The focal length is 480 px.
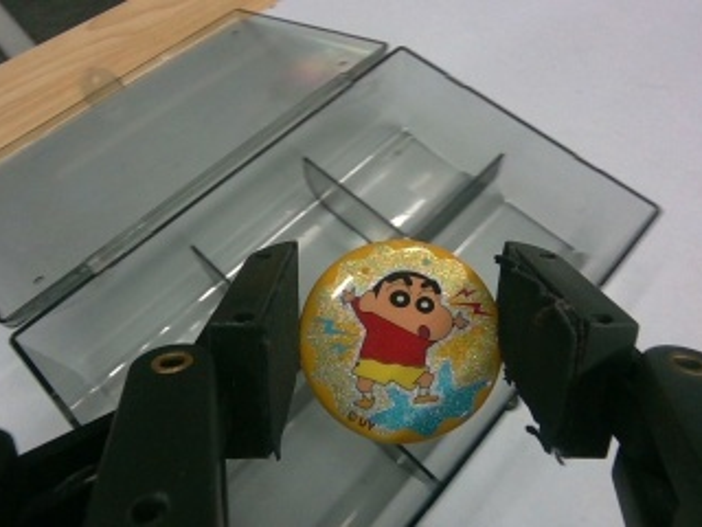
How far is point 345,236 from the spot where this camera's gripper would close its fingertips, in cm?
9.7

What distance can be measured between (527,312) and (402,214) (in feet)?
0.450

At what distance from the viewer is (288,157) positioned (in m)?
0.199

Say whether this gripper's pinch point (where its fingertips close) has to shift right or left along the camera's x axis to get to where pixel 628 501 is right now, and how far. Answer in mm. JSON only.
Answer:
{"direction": "right", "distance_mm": 28}

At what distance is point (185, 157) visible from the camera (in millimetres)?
229

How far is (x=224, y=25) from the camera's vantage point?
0.276 meters

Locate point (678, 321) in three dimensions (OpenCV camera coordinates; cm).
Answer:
(13.5, 2.4, 19.3)

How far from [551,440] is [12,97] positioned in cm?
32.6

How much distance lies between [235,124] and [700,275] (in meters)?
0.225

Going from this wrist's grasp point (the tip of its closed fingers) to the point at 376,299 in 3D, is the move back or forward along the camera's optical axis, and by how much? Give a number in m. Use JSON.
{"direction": "back", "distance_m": 0.022}

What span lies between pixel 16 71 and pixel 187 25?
104 mm

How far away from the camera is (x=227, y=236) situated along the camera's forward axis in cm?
20.4

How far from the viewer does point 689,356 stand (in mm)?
67

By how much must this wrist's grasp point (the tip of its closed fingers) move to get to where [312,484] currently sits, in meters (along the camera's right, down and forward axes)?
(-0.024, 0.069, 0.052)

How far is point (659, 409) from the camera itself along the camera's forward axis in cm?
6.0

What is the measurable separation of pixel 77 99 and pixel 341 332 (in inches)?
10.32

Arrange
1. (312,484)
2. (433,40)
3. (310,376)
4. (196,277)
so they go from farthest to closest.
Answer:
(433,40) → (196,277) → (312,484) → (310,376)

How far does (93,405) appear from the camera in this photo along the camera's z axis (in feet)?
0.579

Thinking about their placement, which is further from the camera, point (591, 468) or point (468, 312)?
point (591, 468)

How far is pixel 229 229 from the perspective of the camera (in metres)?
0.204

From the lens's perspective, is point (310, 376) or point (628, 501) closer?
point (628, 501)

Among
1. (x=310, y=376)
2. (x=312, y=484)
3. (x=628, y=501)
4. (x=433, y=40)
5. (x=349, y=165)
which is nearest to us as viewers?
(x=628, y=501)

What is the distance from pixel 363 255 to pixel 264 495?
4.39 inches

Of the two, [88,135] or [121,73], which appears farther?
[121,73]

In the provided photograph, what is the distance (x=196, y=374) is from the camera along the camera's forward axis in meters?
0.066

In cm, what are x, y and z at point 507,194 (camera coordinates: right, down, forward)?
(7.1, -3.1, 21.5)

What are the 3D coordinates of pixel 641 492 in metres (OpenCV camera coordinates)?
(0.039, 0.031, 0.063)
